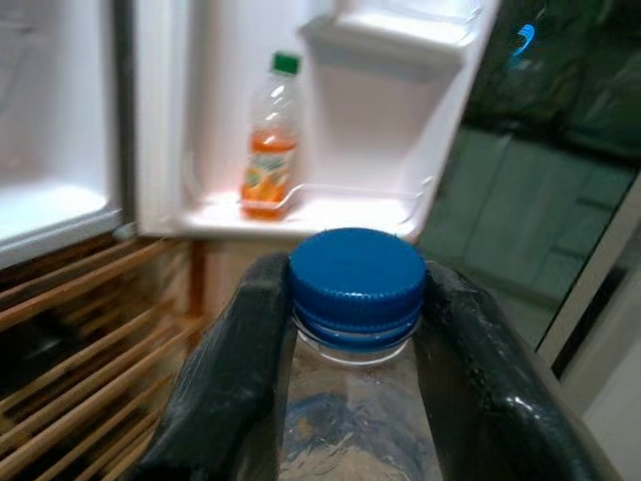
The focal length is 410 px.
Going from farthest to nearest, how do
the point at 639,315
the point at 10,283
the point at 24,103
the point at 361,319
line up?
the point at 639,315 → the point at 24,103 → the point at 10,283 → the point at 361,319

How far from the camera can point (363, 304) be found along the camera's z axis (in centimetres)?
7.3

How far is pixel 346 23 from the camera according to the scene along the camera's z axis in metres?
0.410

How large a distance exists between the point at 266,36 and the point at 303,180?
0.168 m

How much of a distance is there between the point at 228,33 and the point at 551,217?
33.42 inches

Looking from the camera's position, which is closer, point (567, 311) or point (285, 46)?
point (285, 46)

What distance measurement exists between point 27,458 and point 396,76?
614mm

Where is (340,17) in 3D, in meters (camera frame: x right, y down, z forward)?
(0.020, -0.219, 0.405)

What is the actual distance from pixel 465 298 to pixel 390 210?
1.524 feet

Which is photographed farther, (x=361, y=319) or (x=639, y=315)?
(x=639, y=315)

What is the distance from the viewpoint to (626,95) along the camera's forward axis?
85.5cm

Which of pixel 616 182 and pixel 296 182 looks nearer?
pixel 296 182

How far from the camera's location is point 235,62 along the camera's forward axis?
439 mm

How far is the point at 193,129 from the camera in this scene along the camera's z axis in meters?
0.420

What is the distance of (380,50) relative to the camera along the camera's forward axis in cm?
45.1

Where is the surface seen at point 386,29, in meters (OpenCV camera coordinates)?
(0.068, -0.214, 0.420)

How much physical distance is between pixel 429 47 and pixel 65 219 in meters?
0.445

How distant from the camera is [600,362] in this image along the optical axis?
0.937 metres

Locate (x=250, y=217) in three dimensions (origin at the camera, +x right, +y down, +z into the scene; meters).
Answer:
(-0.080, -0.021, 0.466)

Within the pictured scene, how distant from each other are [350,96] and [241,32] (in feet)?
0.459

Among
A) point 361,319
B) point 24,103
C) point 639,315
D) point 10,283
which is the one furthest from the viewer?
point 639,315

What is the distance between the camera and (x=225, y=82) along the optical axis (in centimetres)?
44.4

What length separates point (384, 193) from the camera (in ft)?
1.772
